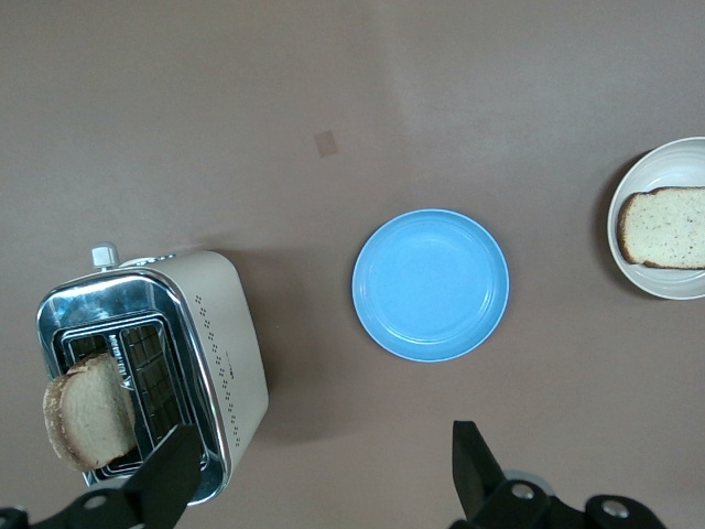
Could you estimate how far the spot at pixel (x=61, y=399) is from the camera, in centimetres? 37cm
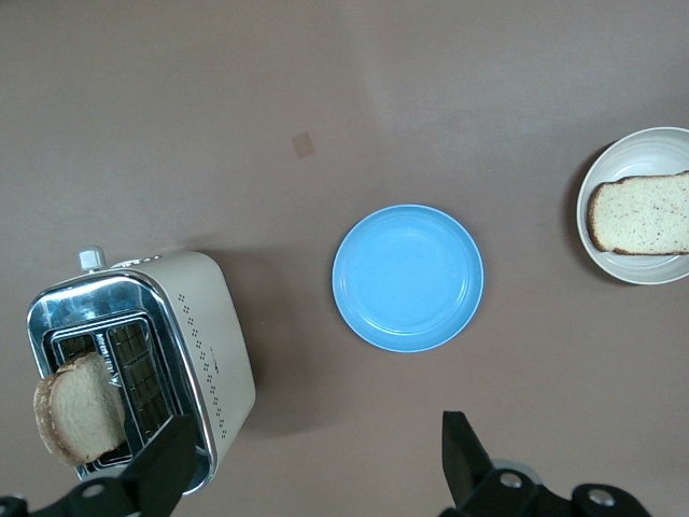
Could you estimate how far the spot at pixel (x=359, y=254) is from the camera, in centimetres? 56cm
